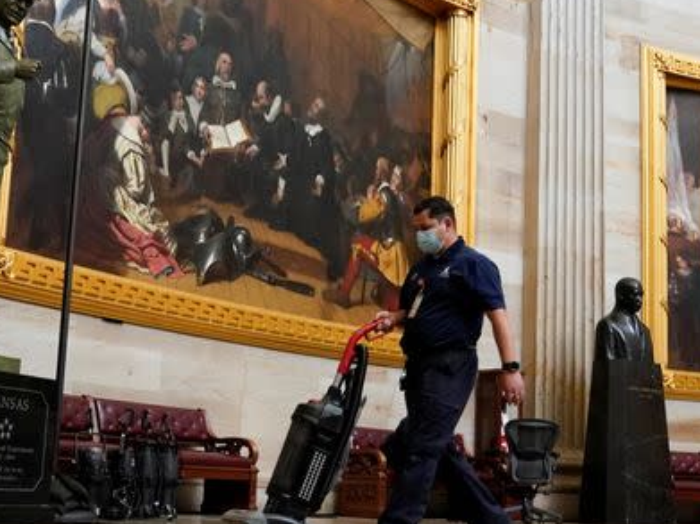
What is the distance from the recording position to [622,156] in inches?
570

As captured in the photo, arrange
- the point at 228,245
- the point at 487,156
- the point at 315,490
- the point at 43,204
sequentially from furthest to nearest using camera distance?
1. the point at 487,156
2. the point at 228,245
3. the point at 43,204
4. the point at 315,490

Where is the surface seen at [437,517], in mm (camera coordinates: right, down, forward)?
(798, 2316, 12468)

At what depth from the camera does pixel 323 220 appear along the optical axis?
1171 centimetres

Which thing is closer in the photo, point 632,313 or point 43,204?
point 43,204

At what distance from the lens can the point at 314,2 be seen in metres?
11.9

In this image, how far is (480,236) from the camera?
1333 centimetres

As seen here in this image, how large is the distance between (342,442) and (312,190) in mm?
5974

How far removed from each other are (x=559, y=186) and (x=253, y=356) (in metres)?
4.28

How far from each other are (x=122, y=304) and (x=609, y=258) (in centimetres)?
627

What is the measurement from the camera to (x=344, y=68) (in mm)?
12183

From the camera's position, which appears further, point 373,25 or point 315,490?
point 373,25

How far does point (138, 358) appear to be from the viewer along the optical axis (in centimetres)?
991

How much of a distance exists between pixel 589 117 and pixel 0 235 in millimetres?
7301

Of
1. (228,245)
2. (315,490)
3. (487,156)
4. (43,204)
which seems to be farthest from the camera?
(487,156)

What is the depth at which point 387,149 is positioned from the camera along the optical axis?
41.2 feet

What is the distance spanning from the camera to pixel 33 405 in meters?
6.87

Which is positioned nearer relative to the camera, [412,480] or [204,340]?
[412,480]

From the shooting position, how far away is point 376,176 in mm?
12383

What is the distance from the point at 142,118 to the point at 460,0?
437 cm

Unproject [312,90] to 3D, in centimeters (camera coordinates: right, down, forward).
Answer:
(-33, -149, 1175)

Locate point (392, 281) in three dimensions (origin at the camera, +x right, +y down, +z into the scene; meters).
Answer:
(0.39, 0.18, 12.43)

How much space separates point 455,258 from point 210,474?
4196mm
